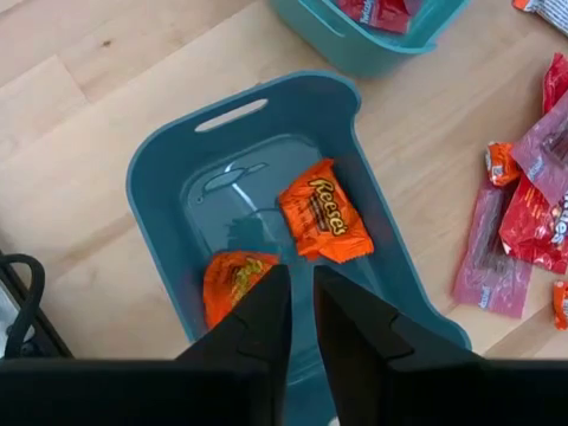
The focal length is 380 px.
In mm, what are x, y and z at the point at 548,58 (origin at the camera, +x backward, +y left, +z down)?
(-325, -217, -127)

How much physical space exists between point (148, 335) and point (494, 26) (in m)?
0.367

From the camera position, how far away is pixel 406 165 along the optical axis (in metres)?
0.308

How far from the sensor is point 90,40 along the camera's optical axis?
0.924 ft

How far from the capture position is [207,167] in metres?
0.280

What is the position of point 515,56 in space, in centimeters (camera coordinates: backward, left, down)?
(-32.2, -18.9, -12.8)

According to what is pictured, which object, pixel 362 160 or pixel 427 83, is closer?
pixel 362 160

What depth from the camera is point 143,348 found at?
0.910ft

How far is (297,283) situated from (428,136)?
156 mm

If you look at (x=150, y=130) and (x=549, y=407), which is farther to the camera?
(x=150, y=130)

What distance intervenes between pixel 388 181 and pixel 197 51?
0.179 m

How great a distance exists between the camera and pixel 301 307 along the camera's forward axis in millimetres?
291

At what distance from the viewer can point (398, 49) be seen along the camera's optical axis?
0.735 ft

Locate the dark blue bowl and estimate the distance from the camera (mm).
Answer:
(156, 178), 236 mm

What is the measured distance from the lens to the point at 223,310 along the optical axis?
250 mm

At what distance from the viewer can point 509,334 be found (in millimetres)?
311

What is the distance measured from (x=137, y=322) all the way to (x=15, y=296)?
84 millimetres

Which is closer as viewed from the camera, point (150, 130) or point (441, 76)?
point (150, 130)
